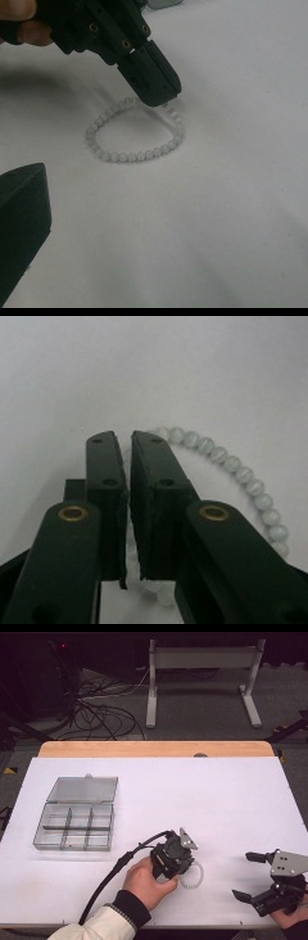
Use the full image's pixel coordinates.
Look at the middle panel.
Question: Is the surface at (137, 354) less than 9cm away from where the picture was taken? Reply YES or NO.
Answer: NO.

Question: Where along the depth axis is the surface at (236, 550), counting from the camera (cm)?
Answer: 7cm.

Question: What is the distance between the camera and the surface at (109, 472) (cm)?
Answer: 9cm.

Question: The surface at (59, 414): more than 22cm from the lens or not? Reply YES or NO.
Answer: NO.

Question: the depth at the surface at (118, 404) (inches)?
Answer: 5in.

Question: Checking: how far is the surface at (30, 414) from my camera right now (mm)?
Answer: 127mm.

